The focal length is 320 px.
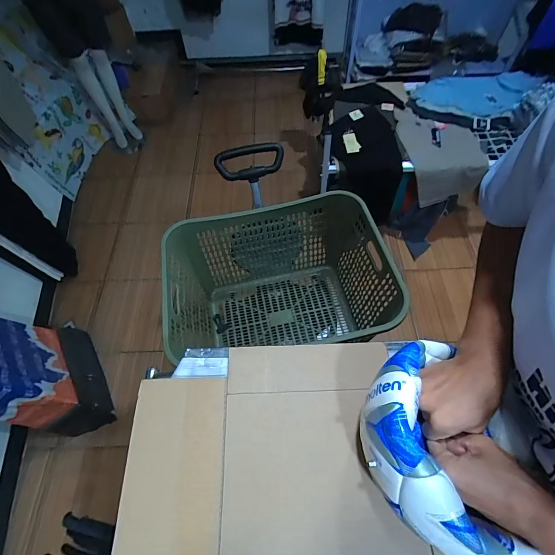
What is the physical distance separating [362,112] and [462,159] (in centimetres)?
50.6

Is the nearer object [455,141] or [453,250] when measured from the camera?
[455,141]

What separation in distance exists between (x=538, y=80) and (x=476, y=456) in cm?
188.9

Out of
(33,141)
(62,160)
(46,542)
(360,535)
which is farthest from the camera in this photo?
(62,160)

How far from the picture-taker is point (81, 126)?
2.023 m

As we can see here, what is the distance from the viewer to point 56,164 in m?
1.882

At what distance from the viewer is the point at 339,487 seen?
1.353 feet

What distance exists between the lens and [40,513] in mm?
1203

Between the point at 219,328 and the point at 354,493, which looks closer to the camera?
the point at 354,493

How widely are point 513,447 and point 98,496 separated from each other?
1.502 meters

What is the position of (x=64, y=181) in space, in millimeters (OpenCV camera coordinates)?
(-1289, -583, 1923)

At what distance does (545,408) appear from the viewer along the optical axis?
307mm

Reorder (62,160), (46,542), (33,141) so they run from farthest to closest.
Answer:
(62,160)
(33,141)
(46,542)

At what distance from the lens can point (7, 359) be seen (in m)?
1.115

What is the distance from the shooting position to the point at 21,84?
1.692 metres

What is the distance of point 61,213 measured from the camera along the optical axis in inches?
73.76

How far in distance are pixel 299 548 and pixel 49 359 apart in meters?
1.302

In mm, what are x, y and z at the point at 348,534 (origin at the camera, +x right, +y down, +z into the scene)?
(87, 316, 391)

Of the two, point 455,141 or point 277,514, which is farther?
point 455,141

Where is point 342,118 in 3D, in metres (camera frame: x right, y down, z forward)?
(0.318, -0.774, 1.547)

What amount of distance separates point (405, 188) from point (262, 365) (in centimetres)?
142.2

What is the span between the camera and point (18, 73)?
1.687m

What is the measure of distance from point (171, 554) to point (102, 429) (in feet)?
3.937
